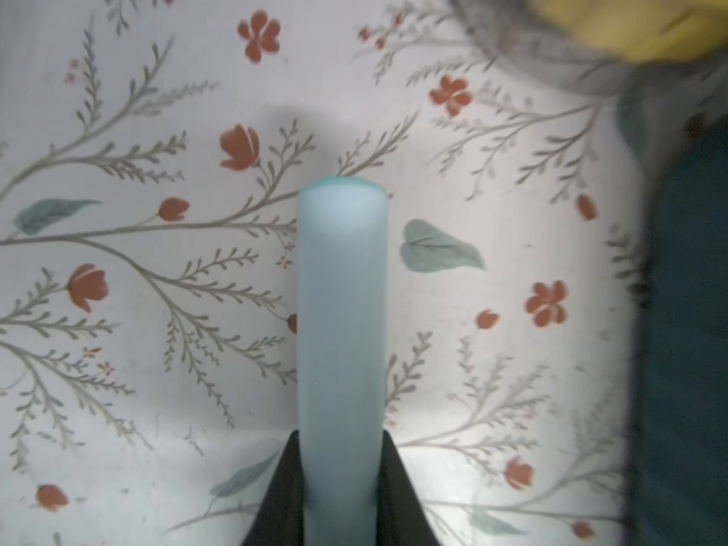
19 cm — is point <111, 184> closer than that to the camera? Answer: Yes
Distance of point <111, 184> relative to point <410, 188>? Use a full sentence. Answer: In the real scene, point <410, 188> and point <111, 184> are separated by 111 mm, point to point.
